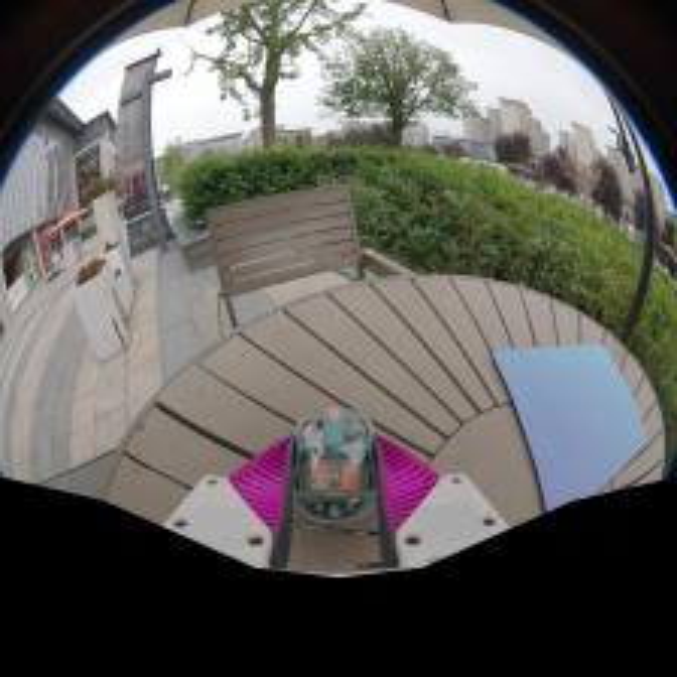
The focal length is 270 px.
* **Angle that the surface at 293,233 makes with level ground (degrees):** 68
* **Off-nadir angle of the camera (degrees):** 51
